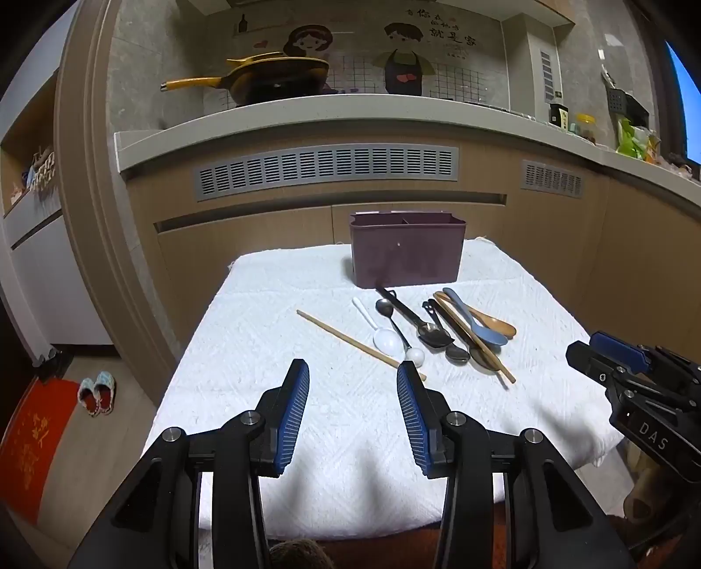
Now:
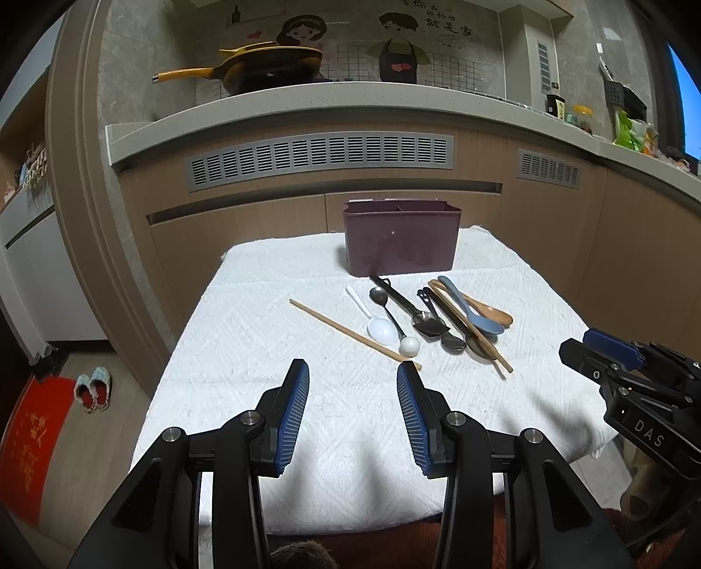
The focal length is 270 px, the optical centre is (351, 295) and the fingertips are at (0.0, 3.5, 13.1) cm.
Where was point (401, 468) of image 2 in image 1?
[405, 475]
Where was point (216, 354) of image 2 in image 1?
[224, 362]
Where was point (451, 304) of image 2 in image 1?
[456, 316]
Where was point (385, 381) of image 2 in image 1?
[390, 391]
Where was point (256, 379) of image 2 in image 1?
[264, 388]
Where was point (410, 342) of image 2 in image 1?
[415, 354]
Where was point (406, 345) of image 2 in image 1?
[411, 356]
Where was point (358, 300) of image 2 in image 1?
[364, 311]
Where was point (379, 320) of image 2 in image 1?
[385, 331]
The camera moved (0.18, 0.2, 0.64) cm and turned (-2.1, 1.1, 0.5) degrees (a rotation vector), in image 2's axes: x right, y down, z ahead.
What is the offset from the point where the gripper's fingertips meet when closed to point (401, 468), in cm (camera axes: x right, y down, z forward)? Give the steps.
Same point in image 1: (405, 475)
Lens distortion: too large to triangulate
Depth by eye ≈ 18.3 cm
Right of the camera ≈ 4.1 cm
Down from the camera ≈ 13.9 cm
Offset = (right, down, depth) - fingertips = (4.1, 13.9, 18.3) - (0.0, 3.5, 13.1) = (4.1, 10.4, 5.2) cm
Between the fingers? no
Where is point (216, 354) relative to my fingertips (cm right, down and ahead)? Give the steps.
Same point in image 1: (224, 362)
Lens distortion: too large to triangulate
Depth by eye ≈ 29.4 cm
Right of the camera ≈ -16.4 cm
Down from the camera ≈ 7.1 cm
Offset = (right, down, depth) - fingertips = (-16.4, 7.1, 29.4) - (0.0, 3.5, 13.1) = (-16.4, 3.6, 16.3) cm
Between the fingers? no
